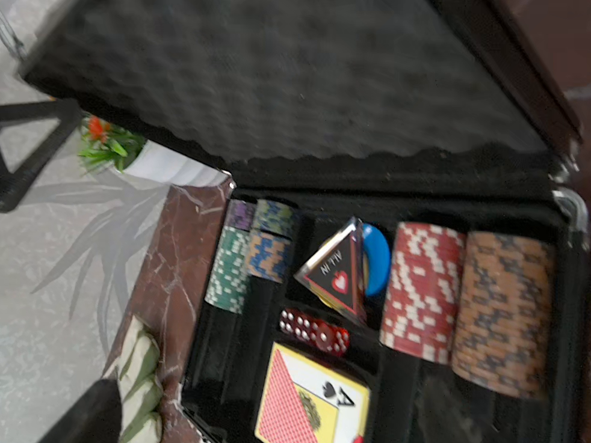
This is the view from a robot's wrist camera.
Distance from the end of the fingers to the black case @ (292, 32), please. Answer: 11.9 centimetres.
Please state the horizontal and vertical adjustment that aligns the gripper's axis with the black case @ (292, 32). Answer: Right 0.9 centimetres; up 6.0 centimetres.
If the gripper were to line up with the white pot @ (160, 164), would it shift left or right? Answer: Left.
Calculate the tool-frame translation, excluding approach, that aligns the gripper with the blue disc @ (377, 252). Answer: Right 7.8 centimetres; down 9.3 centimetres.
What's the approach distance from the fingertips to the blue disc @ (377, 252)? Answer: 17.2 centimetres.
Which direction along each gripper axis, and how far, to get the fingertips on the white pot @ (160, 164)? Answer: Left 11.5 centimetres; down 10.4 centimetres; forward 32.3 centimetres.
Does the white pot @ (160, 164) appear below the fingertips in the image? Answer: No.
